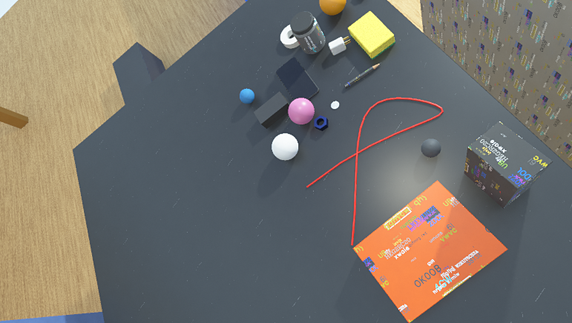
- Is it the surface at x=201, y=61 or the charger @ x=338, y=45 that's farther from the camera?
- the surface at x=201, y=61
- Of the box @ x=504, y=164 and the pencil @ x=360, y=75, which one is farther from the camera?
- the pencil
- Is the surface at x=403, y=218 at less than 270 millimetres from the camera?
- no
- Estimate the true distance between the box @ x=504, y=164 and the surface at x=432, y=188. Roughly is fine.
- 145 millimetres
